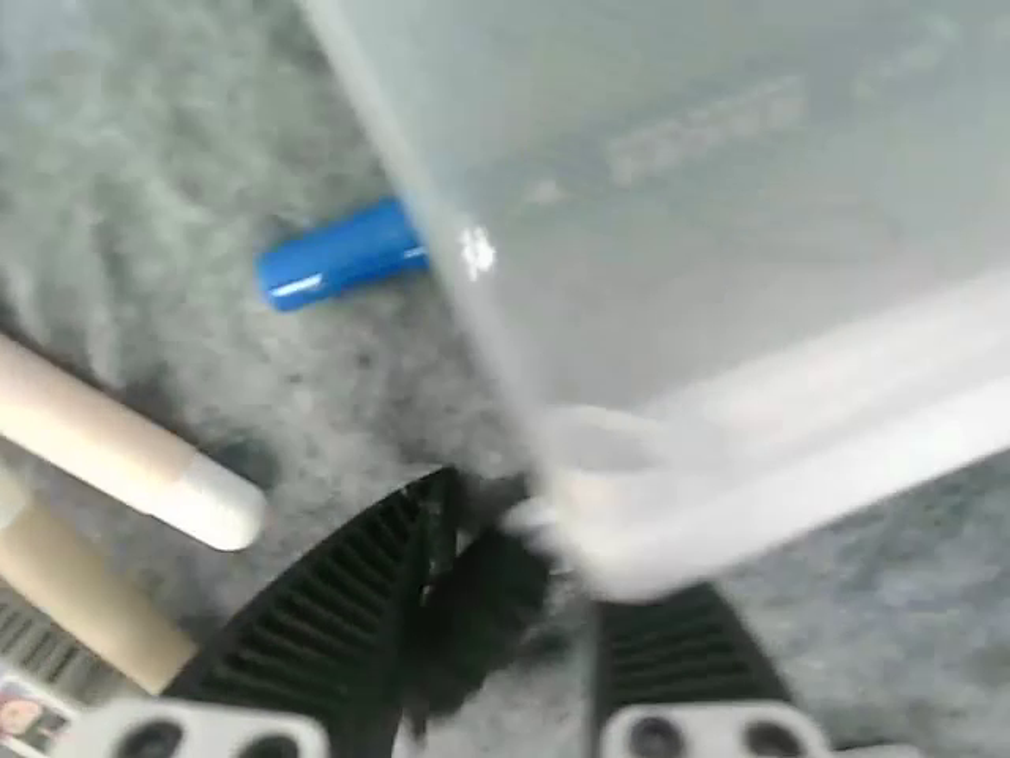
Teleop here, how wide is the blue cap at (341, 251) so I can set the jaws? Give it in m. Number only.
0.011
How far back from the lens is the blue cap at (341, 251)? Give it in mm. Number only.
111
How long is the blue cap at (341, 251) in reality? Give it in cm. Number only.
2.6
